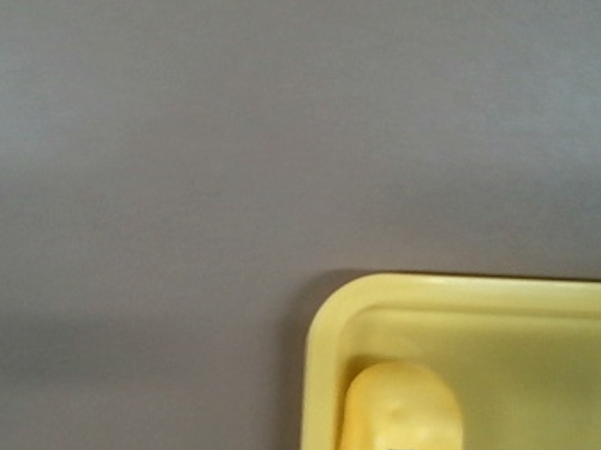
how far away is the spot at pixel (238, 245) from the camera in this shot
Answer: 34.1 centimeters
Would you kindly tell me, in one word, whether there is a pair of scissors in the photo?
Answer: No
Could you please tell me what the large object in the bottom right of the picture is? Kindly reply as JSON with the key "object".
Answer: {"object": "yellow tray"}
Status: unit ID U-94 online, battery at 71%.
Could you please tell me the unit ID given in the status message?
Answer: The unit ID is U-94.
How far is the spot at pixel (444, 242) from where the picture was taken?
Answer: 34.4 centimeters
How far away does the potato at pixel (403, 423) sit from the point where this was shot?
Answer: 31.8 centimeters
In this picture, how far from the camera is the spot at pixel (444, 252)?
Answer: 34.5 centimeters
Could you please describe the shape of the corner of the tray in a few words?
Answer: Smoothly rounded
